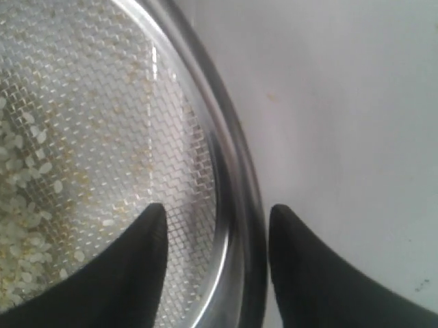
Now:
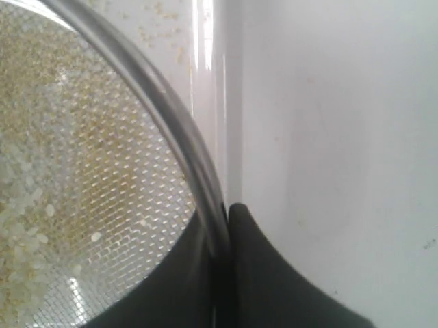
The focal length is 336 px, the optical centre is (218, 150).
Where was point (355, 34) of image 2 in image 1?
[315, 28]
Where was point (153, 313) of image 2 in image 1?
on the gripper
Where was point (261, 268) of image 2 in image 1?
on the gripper
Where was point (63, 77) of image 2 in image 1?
out of view
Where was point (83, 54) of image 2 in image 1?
out of view
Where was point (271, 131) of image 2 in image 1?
hidden
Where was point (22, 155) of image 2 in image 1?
out of view
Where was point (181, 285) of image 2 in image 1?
on the gripper
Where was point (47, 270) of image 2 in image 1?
out of view
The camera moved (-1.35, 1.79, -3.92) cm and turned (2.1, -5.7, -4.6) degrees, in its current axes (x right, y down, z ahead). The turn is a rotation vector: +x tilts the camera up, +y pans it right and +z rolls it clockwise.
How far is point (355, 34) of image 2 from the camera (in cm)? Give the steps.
Match in image 1: (315, 28)
Lens distortion: small
Corrected for the turn = (315, 28) rotated by (-2.1, 5.7, 4.6) degrees = (360, 47)
Shift in y = 47 − 34 = 13 px
Pixels from centre = 47 − 150 = -103 px
Depth = (focal length × move down − pixels from centre × move ahead) / shift = (336 × 1.79 − (-103) × (-3.92)) / 13 = (601.44 − 403.76) / 13 = 197.68 / 13 = 15.2 cm
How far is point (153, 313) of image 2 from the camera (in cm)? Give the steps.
Match in image 1: it moves with the camera, so can't triangulate
Depth by eye ≈ 6.1 cm
